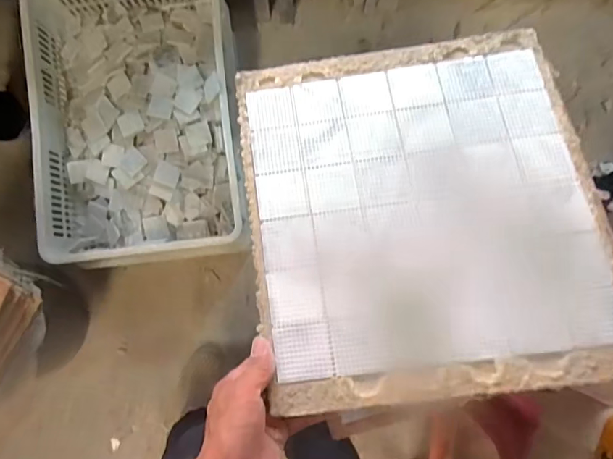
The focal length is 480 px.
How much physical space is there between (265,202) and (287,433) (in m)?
0.21

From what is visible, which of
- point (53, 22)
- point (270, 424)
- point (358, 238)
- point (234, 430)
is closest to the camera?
point (234, 430)

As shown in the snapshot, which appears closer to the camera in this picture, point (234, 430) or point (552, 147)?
point (234, 430)

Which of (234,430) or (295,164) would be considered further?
(295,164)

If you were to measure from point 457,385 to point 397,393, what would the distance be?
0.05 meters

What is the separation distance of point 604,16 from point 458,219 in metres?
0.92

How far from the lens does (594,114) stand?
1.08 metres

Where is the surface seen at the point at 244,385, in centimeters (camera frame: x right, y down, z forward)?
(-5.0, 12.4, 37.4)

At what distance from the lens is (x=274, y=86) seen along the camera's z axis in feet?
1.62

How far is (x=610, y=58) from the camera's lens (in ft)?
3.51

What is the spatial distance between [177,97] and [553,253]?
680 mm

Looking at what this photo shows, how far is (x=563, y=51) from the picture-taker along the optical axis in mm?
1088

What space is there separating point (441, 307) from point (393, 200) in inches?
4.18

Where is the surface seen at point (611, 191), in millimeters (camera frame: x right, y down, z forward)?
(434, -54, 722)

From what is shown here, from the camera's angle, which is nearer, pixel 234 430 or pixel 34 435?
pixel 234 430

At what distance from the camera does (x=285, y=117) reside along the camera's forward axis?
0.48 meters

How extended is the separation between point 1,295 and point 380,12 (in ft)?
3.08

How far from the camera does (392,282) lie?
0.43m

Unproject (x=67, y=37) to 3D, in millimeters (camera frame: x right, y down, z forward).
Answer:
(-442, -354, 848)

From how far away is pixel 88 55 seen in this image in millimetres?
870

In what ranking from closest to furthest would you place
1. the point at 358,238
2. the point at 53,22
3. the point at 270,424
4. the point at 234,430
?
the point at 234,430 < the point at 270,424 < the point at 358,238 < the point at 53,22

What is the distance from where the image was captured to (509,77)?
488mm

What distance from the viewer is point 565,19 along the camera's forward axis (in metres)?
1.09
